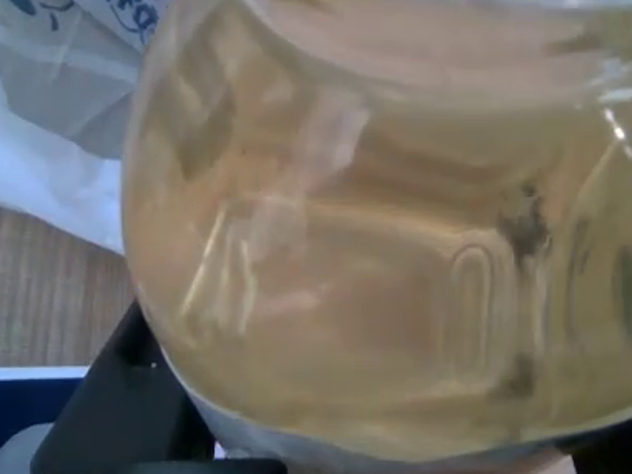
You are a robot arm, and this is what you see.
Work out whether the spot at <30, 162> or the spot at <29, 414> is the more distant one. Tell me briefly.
The spot at <30, 162> is deeper.

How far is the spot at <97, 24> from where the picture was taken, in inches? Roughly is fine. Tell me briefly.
Looks like 11 inches.

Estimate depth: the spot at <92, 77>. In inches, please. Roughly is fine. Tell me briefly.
Estimated at 10 inches.

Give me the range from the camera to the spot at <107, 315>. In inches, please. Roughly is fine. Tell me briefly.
Maybe 9 inches.

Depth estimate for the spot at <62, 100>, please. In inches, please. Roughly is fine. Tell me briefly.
The spot at <62, 100> sits about 10 inches away.

